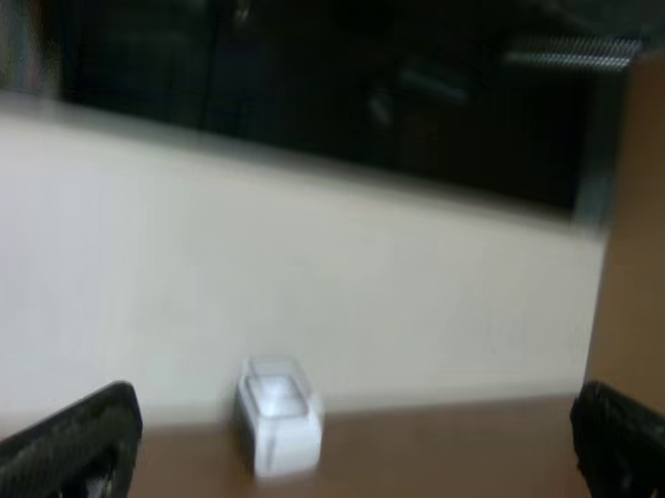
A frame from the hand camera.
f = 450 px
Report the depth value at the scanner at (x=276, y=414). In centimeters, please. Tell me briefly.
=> 57.3cm.
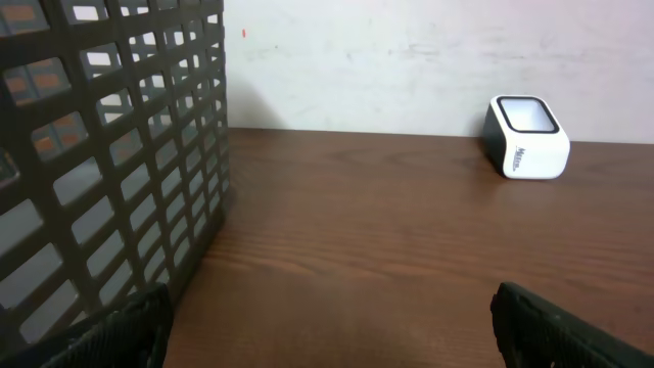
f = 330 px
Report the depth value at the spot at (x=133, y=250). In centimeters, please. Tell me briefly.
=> 20.3cm.
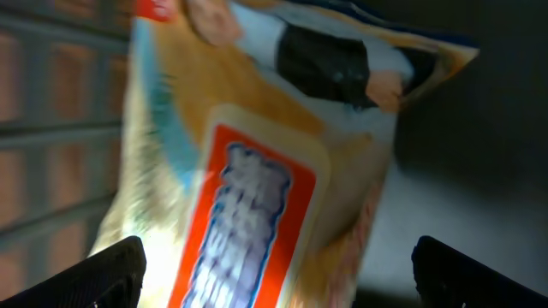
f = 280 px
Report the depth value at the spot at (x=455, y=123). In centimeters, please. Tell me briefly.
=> 12.2cm.
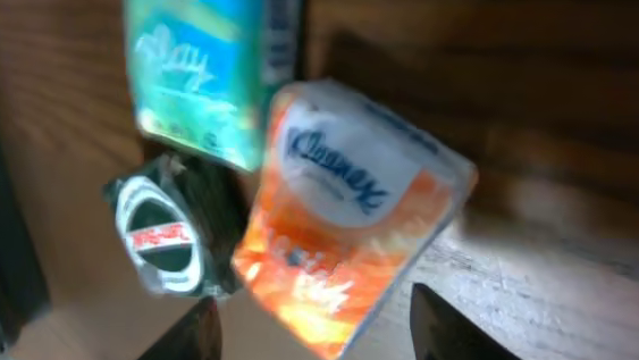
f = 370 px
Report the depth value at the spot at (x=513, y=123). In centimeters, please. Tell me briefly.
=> 9.5cm.
